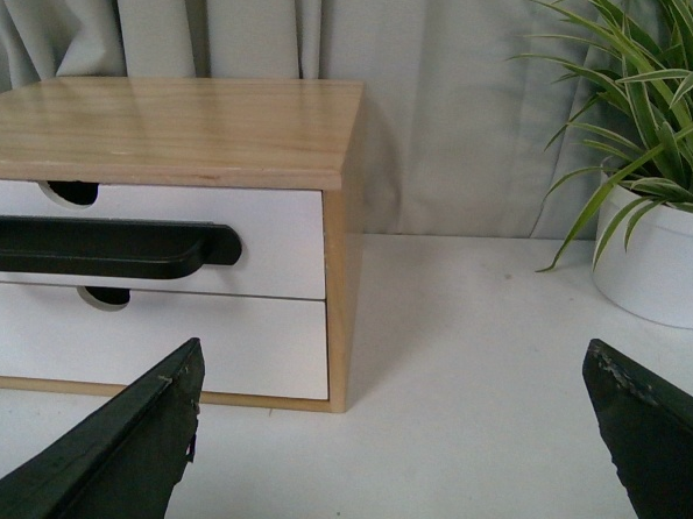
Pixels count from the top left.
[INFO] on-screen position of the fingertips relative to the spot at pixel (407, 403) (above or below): above
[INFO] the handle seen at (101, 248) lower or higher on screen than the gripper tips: higher
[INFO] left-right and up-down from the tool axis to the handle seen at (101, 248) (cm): 15.4 to the left / 6.9 down
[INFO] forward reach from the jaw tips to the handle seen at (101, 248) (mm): 160
